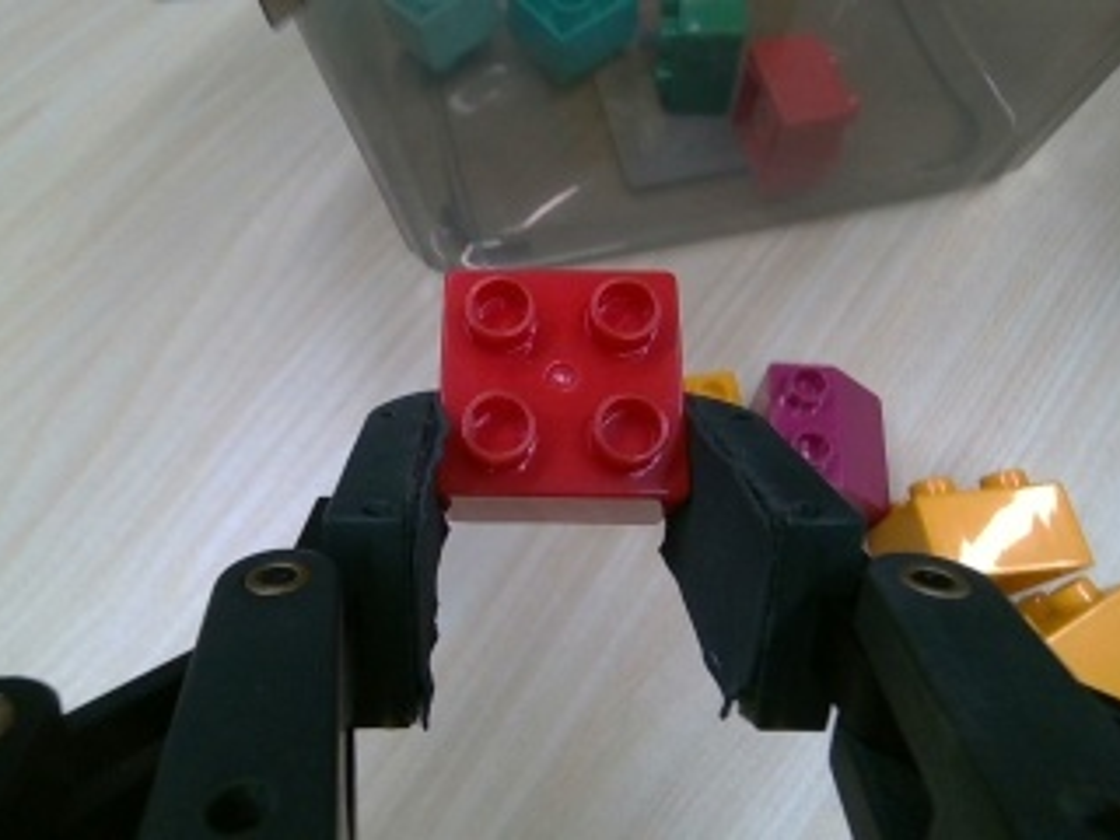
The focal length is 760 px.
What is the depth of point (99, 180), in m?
0.277
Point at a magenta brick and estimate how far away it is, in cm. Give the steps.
Location: (820, 411)
Edge pixels: (777, 364), (886, 473)
Span in the image = sqrt((886 - 777)^2 + (473 - 364)^2) = 154 px
Physical span: about 3.8 cm
Depth = focal length * physical span / span in the image = 760 * 3.8 / 154 = 18.8 cm
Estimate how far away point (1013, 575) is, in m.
0.161
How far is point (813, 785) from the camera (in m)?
0.175
